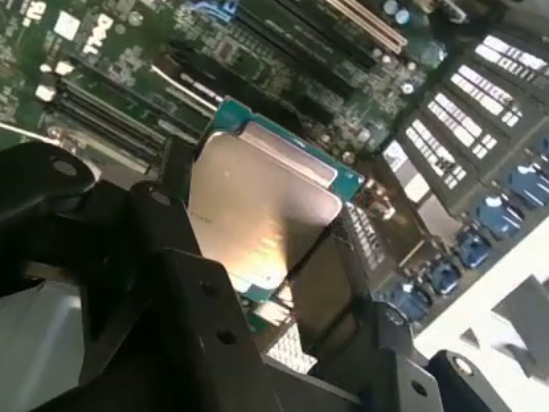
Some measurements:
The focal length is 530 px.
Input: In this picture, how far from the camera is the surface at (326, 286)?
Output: Around 14.1 cm.
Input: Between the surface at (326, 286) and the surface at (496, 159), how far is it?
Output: Around 15.5 cm.
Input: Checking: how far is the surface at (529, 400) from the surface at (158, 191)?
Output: Around 55.0 cm.
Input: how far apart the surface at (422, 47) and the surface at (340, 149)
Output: Around 8.1 cm.
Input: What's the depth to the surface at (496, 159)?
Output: Around 25.8 cm.
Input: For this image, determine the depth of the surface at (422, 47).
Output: Around 33.2 cm.
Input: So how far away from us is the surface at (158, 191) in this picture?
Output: Around 11.5 cm.
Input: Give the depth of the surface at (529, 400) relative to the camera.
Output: Around 54.0 cm.
